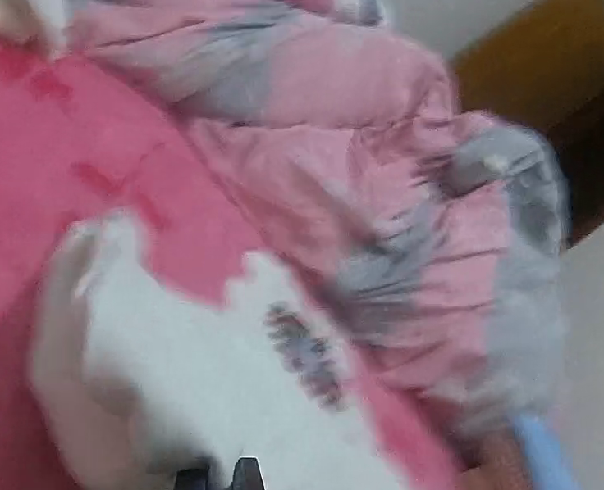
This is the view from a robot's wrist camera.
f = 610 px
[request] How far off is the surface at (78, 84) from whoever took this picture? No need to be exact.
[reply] 21 inches
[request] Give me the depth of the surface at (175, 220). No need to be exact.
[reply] 22 inches
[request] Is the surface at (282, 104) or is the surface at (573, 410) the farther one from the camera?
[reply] the surface at (573, 410)
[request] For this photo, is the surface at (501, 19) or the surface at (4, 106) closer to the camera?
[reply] the surface at (4, 106)
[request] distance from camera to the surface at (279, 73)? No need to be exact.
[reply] 30 inches
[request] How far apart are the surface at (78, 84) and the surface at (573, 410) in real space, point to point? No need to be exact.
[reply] 74 inches
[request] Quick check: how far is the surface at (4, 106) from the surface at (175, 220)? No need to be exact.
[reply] 8 inches
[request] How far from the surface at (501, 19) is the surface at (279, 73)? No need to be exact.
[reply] 91 inches
